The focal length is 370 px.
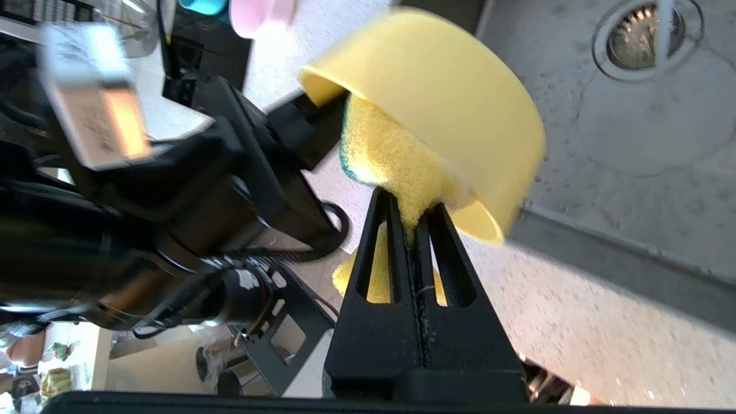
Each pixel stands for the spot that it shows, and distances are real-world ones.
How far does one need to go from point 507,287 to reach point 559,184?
0.244 meters

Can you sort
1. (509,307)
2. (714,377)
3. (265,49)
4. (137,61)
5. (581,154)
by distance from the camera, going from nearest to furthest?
(714,377), (509,307), (581,154), (265,49), (137,61)

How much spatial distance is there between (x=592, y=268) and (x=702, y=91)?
0.289 metres

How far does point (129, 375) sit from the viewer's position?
1.815m

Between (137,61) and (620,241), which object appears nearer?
(620,241)

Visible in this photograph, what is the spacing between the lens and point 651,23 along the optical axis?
48.5 cm

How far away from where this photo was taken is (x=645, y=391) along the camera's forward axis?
0.317 m

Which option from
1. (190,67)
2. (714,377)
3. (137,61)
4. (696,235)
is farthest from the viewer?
(137,61)

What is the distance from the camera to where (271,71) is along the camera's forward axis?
627mm

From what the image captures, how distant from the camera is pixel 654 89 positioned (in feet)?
1.588

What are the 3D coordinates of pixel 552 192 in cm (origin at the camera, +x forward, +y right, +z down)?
(55.7, 27.6, -2.3)

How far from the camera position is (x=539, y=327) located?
369 millimetres

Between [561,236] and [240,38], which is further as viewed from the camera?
[240,38]

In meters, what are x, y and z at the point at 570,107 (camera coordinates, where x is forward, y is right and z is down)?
(0.544, 0.297, -0.148)

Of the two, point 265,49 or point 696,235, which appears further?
point 265,49

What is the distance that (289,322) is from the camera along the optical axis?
595mm

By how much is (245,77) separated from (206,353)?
1637 mm

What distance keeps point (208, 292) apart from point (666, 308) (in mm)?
528

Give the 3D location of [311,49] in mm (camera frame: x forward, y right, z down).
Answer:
(569, -89, -244)

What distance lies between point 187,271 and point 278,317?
437 millimetres

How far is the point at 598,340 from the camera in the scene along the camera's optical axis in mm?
339

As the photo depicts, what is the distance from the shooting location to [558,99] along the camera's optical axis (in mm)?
554

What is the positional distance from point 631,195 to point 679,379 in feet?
0.885
